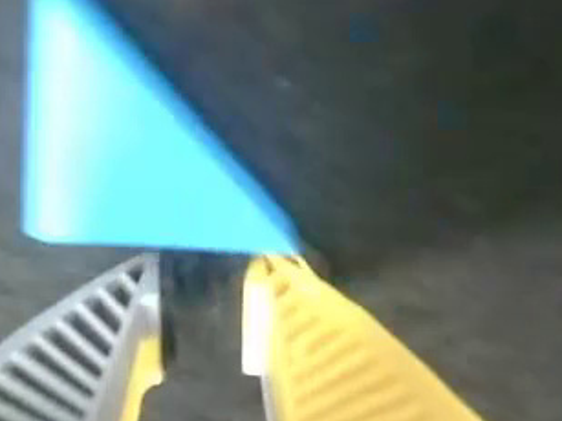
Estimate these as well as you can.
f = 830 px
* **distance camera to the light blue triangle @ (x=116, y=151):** 10.3 centimetres
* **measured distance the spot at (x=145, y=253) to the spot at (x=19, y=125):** 2.6 centimetres
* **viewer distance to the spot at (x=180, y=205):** 10.8 centimetres
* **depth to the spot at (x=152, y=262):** 11.2 centimetres
